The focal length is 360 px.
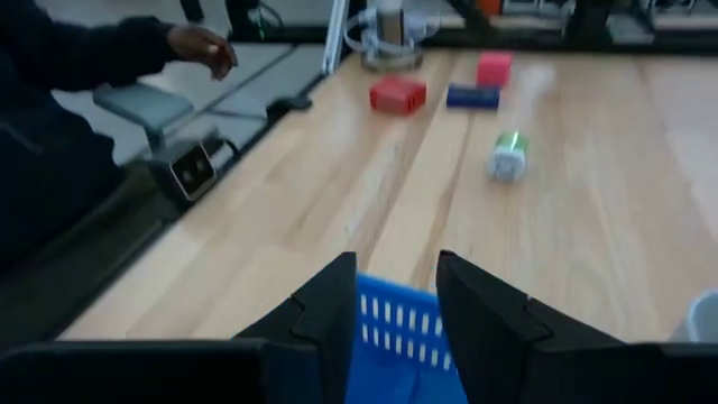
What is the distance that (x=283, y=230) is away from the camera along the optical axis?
31.0 centimetres

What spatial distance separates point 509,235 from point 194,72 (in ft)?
11.146

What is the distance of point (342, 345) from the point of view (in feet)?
0.253

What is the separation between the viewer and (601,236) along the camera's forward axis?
0.272 m

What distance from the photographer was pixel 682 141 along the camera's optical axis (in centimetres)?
34.9

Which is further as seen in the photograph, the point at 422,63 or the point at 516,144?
the point at 422,63

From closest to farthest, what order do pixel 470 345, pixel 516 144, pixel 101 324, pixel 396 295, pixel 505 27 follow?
pixel 470 345, pixel 396 295, pixel 101 324, pixel 516 144, pixel 505 27

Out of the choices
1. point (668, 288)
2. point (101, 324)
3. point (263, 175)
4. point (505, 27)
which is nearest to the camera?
point (668, 288)

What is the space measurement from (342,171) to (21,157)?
0.457 m

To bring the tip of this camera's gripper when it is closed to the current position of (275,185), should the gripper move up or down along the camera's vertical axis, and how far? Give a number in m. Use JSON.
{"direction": "up", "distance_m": 0.037}

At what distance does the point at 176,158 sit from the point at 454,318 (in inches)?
11.93

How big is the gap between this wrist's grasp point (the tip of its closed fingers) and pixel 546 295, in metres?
0.177

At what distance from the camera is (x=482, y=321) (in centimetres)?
7.3

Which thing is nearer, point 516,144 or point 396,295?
point 396,295

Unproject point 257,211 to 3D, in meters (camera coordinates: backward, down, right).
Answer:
(-0.332, 0.007, -0.095)

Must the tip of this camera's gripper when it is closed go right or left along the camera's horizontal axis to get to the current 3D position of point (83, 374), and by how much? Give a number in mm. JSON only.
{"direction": "left", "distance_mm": 38}

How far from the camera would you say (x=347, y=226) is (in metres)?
0.306

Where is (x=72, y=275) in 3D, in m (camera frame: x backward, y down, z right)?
(-0.456, 0.091, -0.367)

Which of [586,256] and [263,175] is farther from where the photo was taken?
[263,175]

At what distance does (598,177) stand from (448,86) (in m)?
0.234

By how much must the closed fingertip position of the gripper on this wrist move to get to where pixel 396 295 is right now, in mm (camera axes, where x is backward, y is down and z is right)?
(-75, 28, 8)

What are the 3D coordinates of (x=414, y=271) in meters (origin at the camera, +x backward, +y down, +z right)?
(-0.265, 0.049, 0.039)

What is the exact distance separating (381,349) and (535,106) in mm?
356

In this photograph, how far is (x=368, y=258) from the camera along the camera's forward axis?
27.7 cm

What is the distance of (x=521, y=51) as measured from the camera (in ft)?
1.824

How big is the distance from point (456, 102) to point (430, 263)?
0.247m

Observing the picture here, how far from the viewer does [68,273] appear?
460 mm
